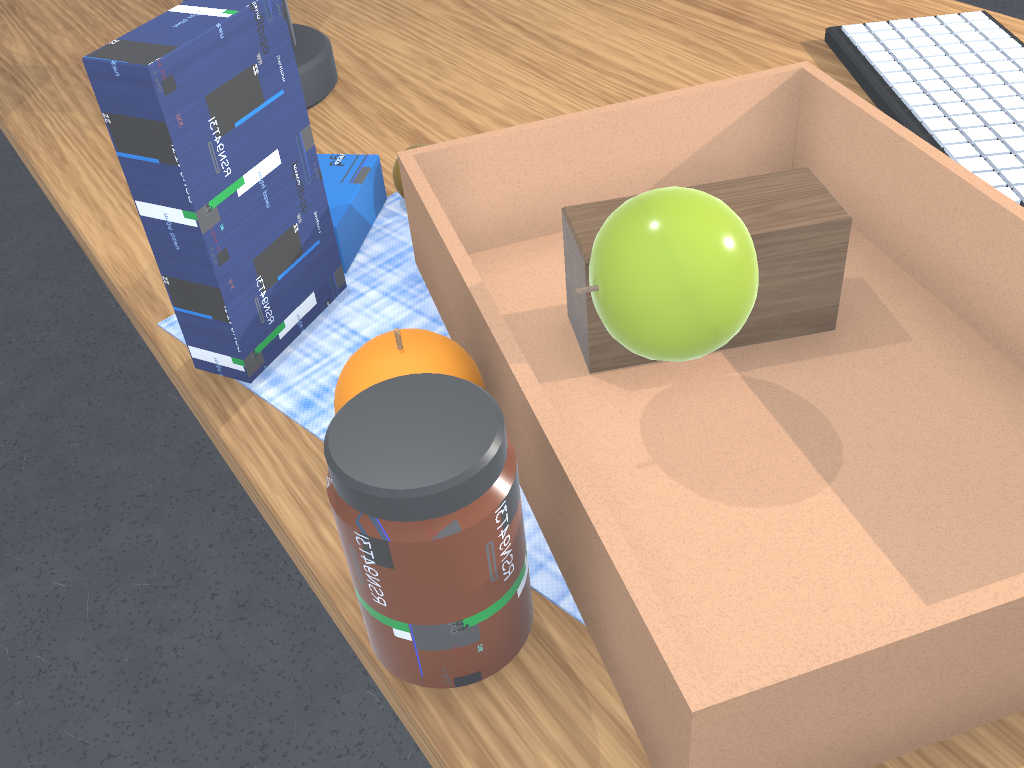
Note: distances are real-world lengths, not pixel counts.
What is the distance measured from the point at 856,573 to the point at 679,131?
12.18 inches

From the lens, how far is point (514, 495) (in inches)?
13.82

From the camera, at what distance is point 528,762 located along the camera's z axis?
1.197 feet

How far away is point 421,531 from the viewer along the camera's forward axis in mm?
330

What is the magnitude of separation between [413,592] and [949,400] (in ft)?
0.940

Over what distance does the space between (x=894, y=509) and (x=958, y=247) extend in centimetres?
16.2

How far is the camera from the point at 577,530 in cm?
37.4

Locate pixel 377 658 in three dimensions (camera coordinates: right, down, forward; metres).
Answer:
(-0.053, 0.108, 0.397)

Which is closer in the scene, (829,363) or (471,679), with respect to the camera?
(471,679)

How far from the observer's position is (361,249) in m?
0.638

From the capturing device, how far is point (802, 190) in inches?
19.98

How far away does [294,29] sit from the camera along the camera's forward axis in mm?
851

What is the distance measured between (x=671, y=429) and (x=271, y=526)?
20.0 cm

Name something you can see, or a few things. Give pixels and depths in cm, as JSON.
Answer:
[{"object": "box", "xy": [223, 176], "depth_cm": 48.7}]

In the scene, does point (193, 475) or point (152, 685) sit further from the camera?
point (193, 475)

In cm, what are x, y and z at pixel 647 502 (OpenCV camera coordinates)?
(6.0, 5.3, 45.0)

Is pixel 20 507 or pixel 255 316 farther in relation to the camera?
pixel 20 507

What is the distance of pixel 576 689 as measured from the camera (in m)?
0.386
